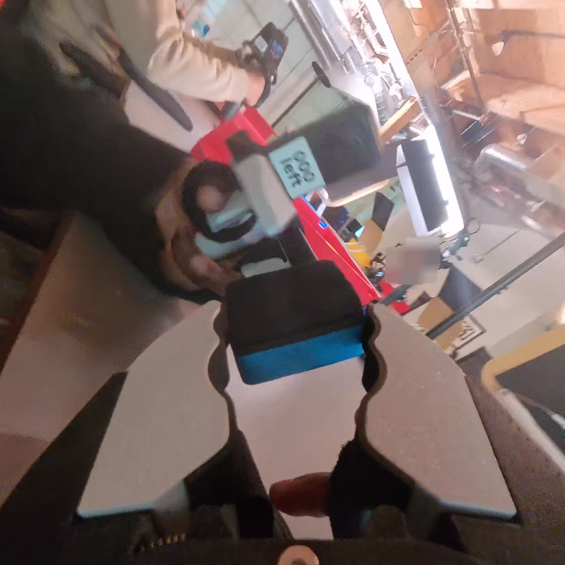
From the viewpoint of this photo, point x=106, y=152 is 247 millimetres away.
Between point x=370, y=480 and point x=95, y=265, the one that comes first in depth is point x=370, y=480.
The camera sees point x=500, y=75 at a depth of 4683 millimetres.
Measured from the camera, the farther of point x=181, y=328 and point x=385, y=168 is point x=385, y=168.
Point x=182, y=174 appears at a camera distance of 259 millimetres.
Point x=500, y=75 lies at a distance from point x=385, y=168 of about 4694 millimetres.
